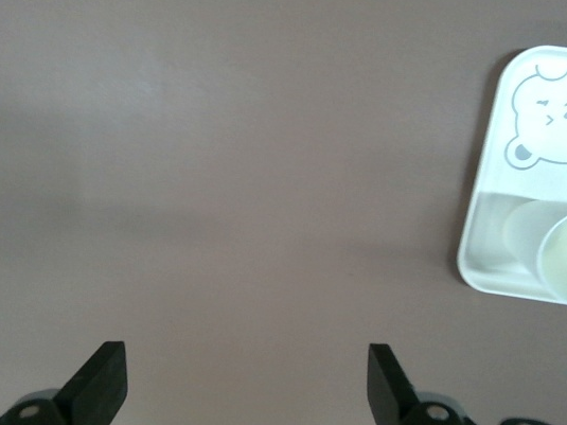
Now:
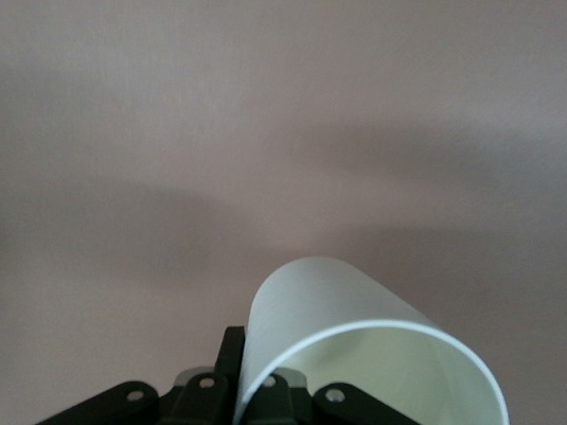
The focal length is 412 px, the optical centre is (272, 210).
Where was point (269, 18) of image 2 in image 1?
[100, 21]
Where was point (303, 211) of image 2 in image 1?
[138, 153]
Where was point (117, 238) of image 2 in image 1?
[16, 180]
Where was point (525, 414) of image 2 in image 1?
[315, 300]
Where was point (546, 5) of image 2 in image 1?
[277, 1]
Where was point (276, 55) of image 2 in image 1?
[107, 46]
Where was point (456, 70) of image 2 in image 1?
[225, 48]
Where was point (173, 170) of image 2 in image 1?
[49, 129]
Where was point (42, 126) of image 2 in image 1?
out of view
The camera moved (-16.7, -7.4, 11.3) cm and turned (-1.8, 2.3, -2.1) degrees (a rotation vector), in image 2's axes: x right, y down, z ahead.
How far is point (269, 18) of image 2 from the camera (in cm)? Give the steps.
Match in image 1: (100, 21)
Lens distortion: small
Without the rotation = (100, 21) rotated by (1.8, -2.3, 2.1) degrees = (85, -5)
Disparity in x = 85 - 269 = -184 px
Pixels from centre = 85 - 272 = -187 px
Depth = (focal length * move right - pixels from centre * move ahead) / disparity = (412 * (-16.7) - (-187) * 11.3) / (-184) = (-6880.4 - (-2113.1)) / (-184) = -4767.3 / (-184) = 25.9 cm
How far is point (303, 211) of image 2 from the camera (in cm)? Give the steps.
Match in image 1: (138, 153)
Lens distortion: small
Without the rotation = (138, 153) rotated by (1.8, -2.3, 2.1) degrees = (121, 134)
Disparity in x = 121 - 303 = -182 px
Pixels from centre = 121 - 272 = -151 px
Depth = (focal length * move right - pixels from centre * move ahead) / disparity = (412 * (-16.7) - (-151) * 11.3) / (-182) = (-6880.4 - (-1706.3)) / (-182) = -5174.1 / (-182) = 28.4 cm
